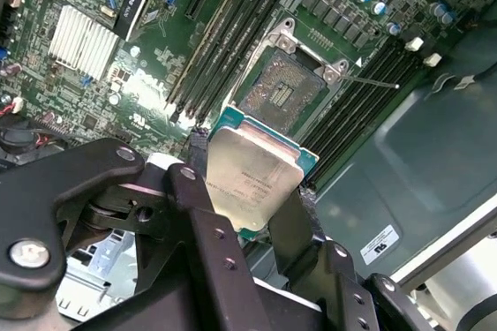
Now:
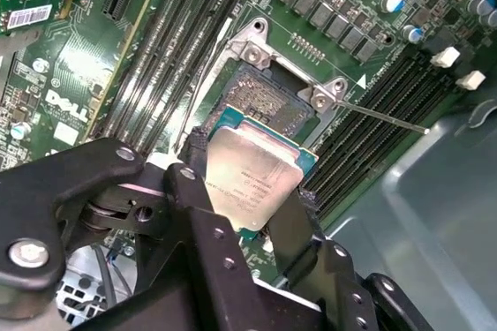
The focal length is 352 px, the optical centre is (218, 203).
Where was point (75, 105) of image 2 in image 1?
[155, 79]
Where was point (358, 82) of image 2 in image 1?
[356, 62]
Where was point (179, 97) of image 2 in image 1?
[231, 73]
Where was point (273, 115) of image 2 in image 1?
[296, 86]
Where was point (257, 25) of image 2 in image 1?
[287, 23]
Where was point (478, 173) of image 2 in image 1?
[436, 121]
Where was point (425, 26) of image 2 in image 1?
[401, 24]
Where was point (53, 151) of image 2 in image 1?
[135, 114]
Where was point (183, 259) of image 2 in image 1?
on the gripper
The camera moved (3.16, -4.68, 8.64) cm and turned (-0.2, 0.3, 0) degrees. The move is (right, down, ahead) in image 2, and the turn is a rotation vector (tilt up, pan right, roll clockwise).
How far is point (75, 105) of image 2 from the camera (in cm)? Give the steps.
Match in image 1: (155, 79)
Lens distortion: small
Corrected for the turn = (155, 79) rotated by (0.2, -0.3, 0) degrees = (153, 77)
Shift in x = 153 − 75 = 78 px
Pixels from centre = 153 − 218 = -65 px
Depth = (focal length × move right − pixels from centre × move ahead) ÷ shift = (352 × 3.16 − (-65) × 8.64) ÷ 78 = (1112.32 − (-561.6)) ÷ 78 = 1673.92 ÷ 78 = 21.5 cm
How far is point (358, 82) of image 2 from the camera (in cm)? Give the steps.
Match in image 1: (356, 62)
Lens distortion: small
Corrected for the turn = (356, 62) rotated by (0.2, -0.3, 0) degrees = (354, 61)
Shift in y = 61 − 82 = -21 px
Pixels from centre = 61 − 203 = -142 px
Depth = (focal length × move down − pixels from centre × move ahead) ÷ shift = (352 × (-4.68) − (-142) × 8.64) ÷ (-21) = (-1647.36 − (-1226.88)) ÷ (-21) = -420.48 ÷ (-21) = 20.0 cm
